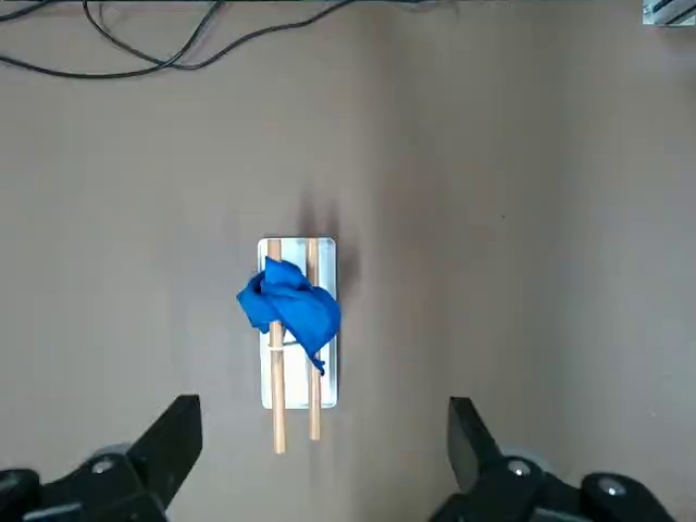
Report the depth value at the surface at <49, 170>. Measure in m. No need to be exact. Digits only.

0.57

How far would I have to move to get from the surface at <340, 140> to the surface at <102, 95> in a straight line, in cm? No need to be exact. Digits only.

33

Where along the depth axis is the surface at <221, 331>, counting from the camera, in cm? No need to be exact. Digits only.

60

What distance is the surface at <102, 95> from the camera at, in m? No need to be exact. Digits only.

0.57

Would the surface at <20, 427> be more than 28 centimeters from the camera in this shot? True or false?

true

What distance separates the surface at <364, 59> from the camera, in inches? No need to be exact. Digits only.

23

